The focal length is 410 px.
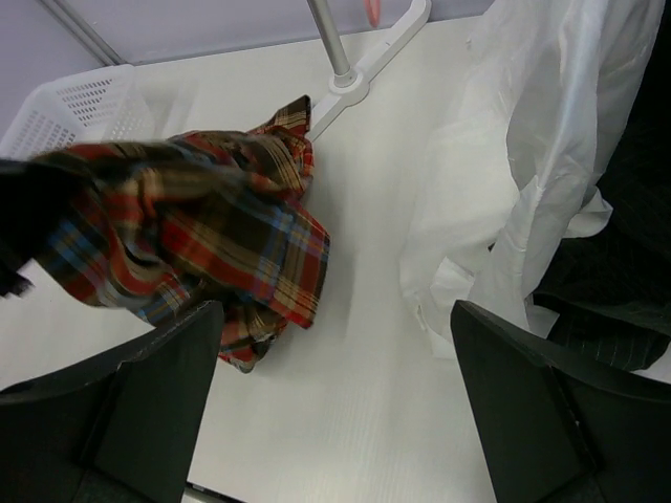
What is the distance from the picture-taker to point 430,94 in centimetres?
58.1

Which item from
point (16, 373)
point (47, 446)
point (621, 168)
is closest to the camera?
point (47, 446)

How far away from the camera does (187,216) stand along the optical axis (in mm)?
295

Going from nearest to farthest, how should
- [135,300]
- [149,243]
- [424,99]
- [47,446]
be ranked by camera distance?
[47,446] → [149,243] → [135,300] → [424,99]

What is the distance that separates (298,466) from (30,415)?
0.422m

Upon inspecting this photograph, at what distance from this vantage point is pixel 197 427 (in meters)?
0.127

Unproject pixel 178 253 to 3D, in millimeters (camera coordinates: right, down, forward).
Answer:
(-115, -2, 293)

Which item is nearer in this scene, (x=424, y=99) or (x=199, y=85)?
(x=424, y=99)

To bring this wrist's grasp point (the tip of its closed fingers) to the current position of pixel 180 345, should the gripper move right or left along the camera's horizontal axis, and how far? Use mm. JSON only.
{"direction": "left", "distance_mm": 42}

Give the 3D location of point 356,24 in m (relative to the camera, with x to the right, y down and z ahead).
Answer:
(0.030, -0.403, 0.709)

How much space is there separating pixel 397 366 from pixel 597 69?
35.1 centimetres

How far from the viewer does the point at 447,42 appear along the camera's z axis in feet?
2.012

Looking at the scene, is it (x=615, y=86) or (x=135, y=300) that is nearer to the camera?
(x=615, y=86)

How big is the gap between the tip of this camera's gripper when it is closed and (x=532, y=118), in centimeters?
14.4

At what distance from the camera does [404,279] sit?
46.2 centimetres

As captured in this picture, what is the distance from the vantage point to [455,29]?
61.9 centimetres

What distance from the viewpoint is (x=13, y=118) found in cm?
76.5

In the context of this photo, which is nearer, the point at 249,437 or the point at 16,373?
the point at 249,437

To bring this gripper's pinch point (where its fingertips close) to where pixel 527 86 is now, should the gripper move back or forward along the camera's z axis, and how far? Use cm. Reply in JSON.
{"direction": "forward", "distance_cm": 3.8}

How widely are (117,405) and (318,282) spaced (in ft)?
1.098

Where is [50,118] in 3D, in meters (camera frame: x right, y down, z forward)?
(-0.559, -0.265, 0.785)

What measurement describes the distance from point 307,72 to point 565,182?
60.1cm

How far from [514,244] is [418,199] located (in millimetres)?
329

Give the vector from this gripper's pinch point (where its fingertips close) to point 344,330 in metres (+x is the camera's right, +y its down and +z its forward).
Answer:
(0.007, 0.067, 0.328)

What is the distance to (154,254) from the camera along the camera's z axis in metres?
0.281

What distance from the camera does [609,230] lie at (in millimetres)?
381

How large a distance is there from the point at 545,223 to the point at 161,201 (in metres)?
0.233
